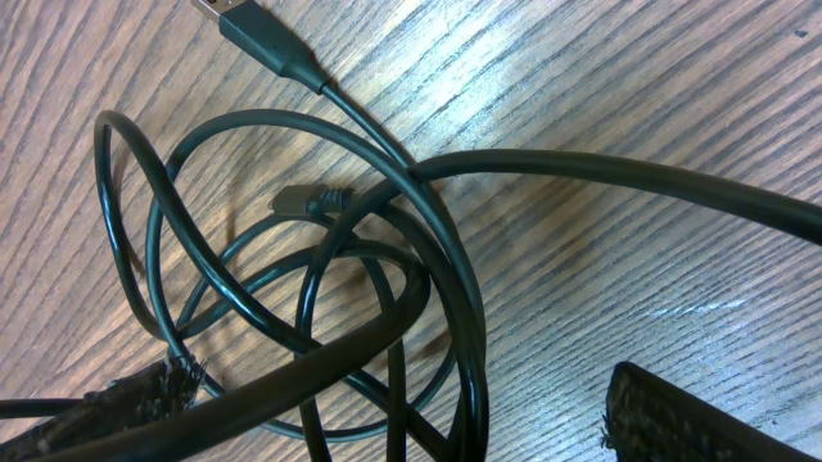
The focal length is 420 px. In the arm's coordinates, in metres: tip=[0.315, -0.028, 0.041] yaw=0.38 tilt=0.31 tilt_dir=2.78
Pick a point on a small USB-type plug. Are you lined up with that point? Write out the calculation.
Small USB-type plug: pixel (249, 25)
Going straight down, the gripper lands at: (442, 299)
Error right in the image ≈ -0.065 m
Error up in the image ≈ 0.091 m
Image right, in the arm's axes = (cos(yaw), sin(yaw)) = (cos(0.38), sin(0.38)) = (0.929, 0.371)
Image up, in the arm's axes = (-sin(yaw), cos(yaw)) = (-0.371, 0.929)
Move = error right × image right + error up × image up = -0.065 × (0.929, 0.371) + 0.091 × (-0.371, 0.929) = (-0.094, 0.060) m
New position = tip + move = (0.315, -0.028) + (-0.094, 0.060) = (0.221, 0.032) m
Distance to move = √((-0.094)² + 0.060²) = 0.112 m
Lined up (within 0.02 m)? 0.112 ≥ 0.02, so no
